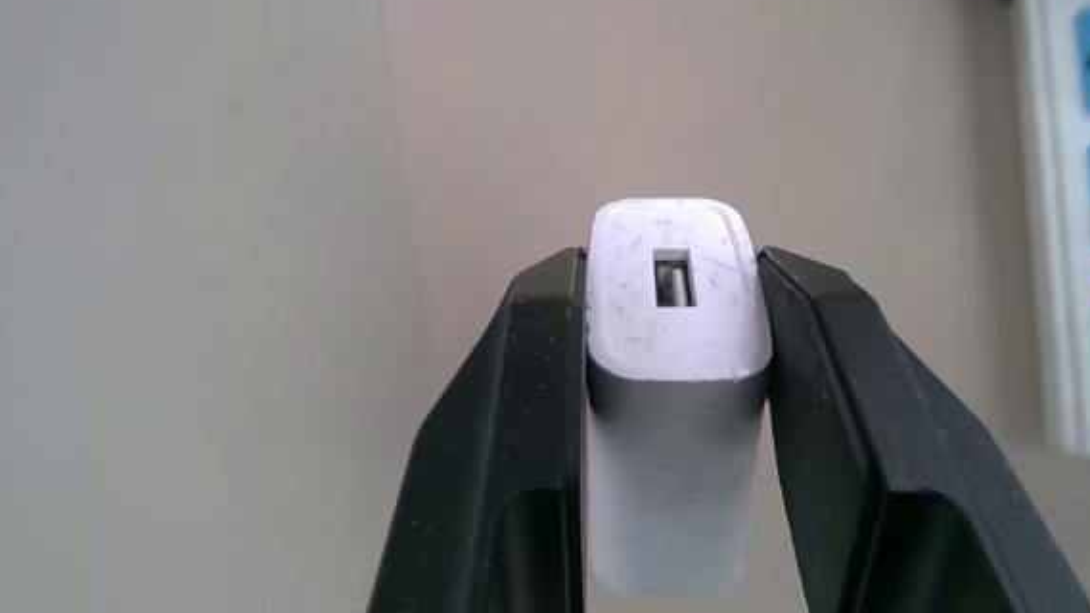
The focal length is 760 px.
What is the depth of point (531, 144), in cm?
31.2
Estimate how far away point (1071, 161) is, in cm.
21.9
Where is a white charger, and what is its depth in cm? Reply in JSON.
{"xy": [679, 328], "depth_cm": 8.8}
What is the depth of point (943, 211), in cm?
25.7
